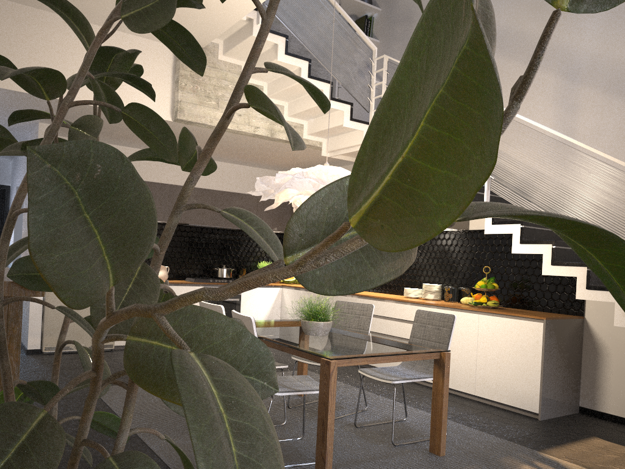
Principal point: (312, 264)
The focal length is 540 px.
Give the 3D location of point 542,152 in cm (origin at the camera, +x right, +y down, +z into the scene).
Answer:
(186, -90, 435)

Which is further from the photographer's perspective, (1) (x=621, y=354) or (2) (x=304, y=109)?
(2) (x=304, y=109)

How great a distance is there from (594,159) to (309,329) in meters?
2.46

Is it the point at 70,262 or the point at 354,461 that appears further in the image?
the point at 354,461

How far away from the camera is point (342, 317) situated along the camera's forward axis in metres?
4.88

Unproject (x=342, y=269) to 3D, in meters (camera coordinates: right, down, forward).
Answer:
(0.03, 0.00, 0.50)

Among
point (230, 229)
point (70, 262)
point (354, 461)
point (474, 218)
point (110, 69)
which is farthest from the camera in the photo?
point (230, 229)

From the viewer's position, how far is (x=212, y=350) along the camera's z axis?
568 mm

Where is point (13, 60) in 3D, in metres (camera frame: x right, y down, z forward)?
(-2.81, -1.92, 5.08)

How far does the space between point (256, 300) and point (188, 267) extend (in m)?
1.11

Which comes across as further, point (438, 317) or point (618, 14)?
point (618, 14)

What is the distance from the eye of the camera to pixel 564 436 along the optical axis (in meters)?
4.21

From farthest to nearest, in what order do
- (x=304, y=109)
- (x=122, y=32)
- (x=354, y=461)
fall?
(x=304, y=109) > (x=122, y=32) > (x=354, y=461)

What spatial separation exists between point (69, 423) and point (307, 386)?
1.81 m

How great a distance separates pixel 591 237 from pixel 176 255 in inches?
308

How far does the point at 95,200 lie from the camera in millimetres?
400

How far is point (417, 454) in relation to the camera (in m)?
3.63

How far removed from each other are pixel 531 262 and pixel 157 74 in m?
4.39

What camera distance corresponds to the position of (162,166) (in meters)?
7.81

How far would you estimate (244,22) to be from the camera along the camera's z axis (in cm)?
557

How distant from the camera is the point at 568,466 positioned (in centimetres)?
354

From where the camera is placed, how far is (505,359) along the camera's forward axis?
4.96m

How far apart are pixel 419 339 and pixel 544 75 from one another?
3104mm
